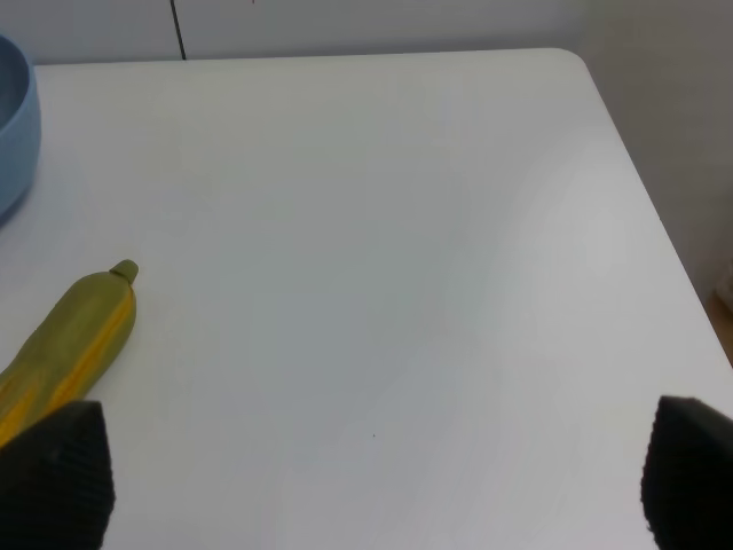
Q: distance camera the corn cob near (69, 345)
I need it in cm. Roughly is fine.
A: Roughly 41 cm.
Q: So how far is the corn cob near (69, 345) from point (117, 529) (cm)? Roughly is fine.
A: Roughly 11 cm.
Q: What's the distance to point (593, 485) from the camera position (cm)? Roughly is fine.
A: Roughly 40 cm.
